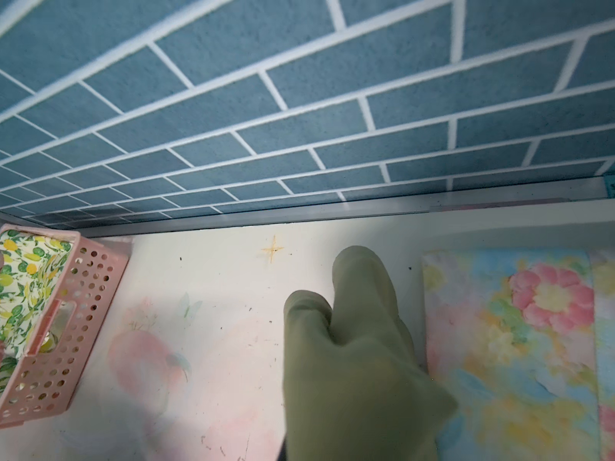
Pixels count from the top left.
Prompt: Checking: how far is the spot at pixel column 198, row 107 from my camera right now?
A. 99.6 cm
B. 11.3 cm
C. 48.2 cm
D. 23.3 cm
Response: D. 23.3 cm

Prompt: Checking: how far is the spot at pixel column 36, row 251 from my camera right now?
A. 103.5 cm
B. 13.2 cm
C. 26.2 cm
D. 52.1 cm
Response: D. 52.1 cm

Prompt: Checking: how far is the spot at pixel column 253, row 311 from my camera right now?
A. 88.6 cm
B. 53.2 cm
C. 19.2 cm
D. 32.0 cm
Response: D. 32.0 cm

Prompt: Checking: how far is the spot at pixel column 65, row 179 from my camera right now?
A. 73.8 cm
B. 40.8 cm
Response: B. 40.8 cm

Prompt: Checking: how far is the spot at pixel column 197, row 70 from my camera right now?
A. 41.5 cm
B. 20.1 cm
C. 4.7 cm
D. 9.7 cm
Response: B. 20.1 cm

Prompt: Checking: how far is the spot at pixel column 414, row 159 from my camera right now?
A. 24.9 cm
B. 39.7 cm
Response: A. 24.9 cm

